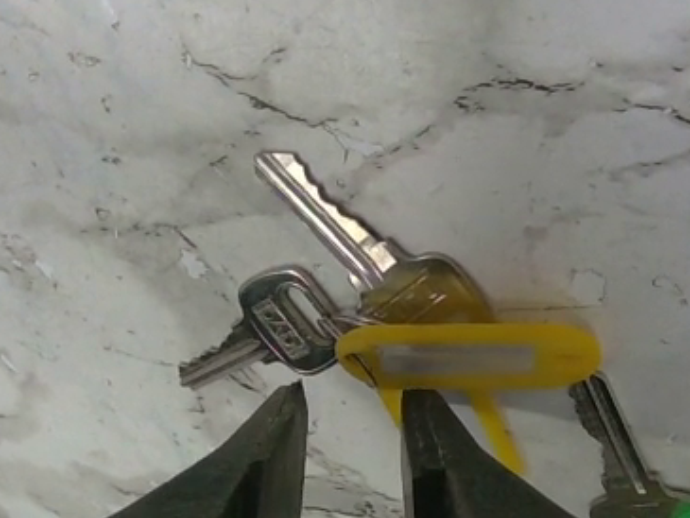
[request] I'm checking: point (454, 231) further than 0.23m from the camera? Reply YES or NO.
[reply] NO
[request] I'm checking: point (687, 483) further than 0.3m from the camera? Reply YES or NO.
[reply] NO
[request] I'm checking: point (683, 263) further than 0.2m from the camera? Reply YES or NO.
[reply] NO
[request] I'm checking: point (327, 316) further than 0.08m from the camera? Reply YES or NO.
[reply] YES
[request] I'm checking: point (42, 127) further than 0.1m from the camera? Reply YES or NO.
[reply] YES
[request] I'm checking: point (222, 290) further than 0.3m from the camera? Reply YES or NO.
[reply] NO
